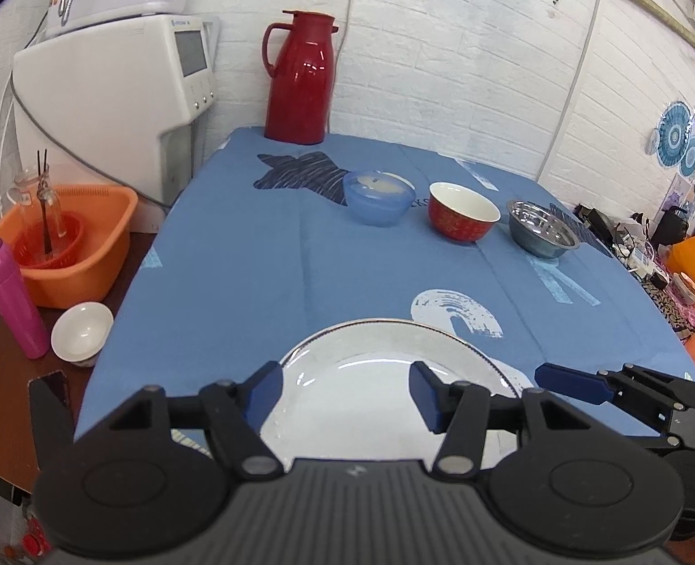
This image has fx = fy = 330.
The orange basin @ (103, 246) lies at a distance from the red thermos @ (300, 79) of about 19 in.
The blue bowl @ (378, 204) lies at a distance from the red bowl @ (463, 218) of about 4 in.
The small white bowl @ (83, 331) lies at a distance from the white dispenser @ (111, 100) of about 16 in.
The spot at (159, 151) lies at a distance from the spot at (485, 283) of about 24 in.
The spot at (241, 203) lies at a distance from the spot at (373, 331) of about 12 in.
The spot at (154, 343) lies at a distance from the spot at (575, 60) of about 46 in.
